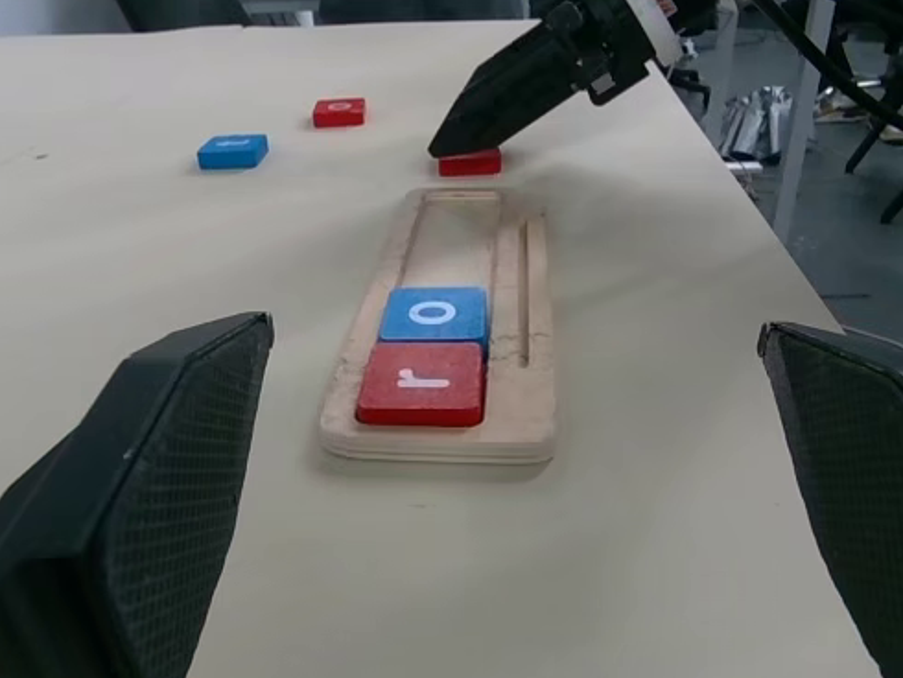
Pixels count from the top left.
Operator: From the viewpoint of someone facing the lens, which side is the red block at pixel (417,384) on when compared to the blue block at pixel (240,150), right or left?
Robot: left
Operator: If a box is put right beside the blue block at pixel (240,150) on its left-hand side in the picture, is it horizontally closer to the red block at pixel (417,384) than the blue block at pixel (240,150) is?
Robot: no
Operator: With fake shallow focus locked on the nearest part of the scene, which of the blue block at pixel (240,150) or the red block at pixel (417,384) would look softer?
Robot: the blue block
